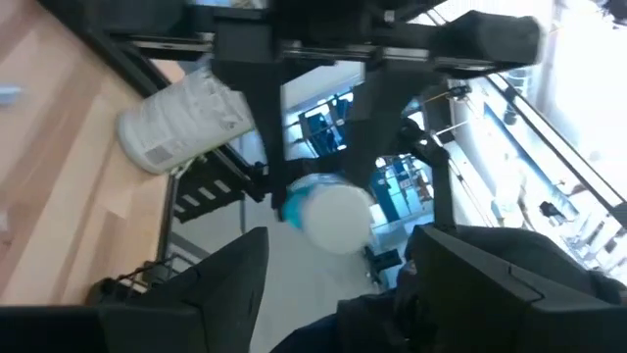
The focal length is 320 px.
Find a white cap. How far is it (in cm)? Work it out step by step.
Location: (336, 207)
Edges: (301, 217), (371, 220)
Apparent size = √((371 - 301)² + (220 - 217)²) = 70 px
Actual size ≈ 2.2 cm
Depth = focal length × actual size / apparent size = 320 × 2.2 / 70 = 10.1 cm
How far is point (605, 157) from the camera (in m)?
2.80
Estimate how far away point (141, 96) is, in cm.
52.0
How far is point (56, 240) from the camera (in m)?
0.30
